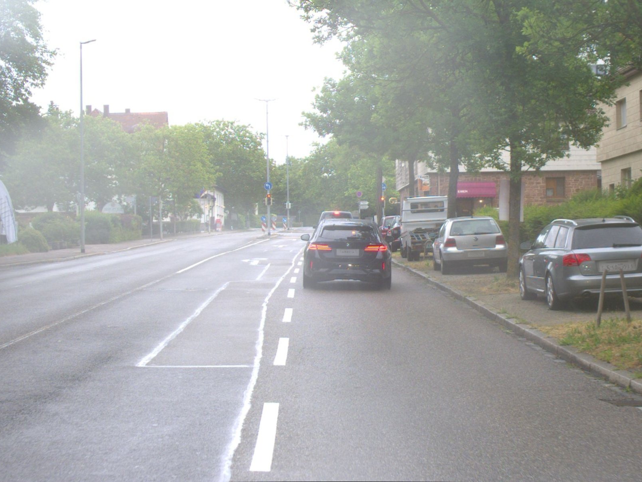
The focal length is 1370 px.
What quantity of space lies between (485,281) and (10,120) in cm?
2875

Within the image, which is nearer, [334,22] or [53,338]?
[53,338]

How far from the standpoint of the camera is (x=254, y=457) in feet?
28.9

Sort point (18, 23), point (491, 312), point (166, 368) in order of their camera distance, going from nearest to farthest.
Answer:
1. point (166, 368)
2. point (491, 312)
3. point (18, 23)

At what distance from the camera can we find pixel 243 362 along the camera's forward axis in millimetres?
14508

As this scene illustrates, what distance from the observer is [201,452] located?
8.90m

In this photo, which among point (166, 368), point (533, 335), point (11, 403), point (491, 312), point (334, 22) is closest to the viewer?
point (11, 403)

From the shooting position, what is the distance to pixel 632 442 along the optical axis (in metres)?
9.55

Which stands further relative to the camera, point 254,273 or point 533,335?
point 254,273

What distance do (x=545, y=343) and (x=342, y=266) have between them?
11.4 metres

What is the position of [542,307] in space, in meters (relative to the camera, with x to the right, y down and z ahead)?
(3.56, 1.07, 22.06)

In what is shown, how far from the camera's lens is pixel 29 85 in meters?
54.5

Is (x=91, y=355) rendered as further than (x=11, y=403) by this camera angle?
Yes

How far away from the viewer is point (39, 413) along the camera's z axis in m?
10.9

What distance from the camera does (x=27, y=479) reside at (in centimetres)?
812

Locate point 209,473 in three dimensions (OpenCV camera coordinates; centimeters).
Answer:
(-66, 136, 811)

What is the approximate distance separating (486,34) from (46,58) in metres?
30.7

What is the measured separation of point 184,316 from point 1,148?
3449 centimetres

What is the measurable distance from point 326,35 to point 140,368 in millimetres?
16053

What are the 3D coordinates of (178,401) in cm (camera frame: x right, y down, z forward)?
(-118, 133, 1145)

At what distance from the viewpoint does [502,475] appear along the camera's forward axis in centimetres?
833

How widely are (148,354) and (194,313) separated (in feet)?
20.4

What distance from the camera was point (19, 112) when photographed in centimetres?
5570
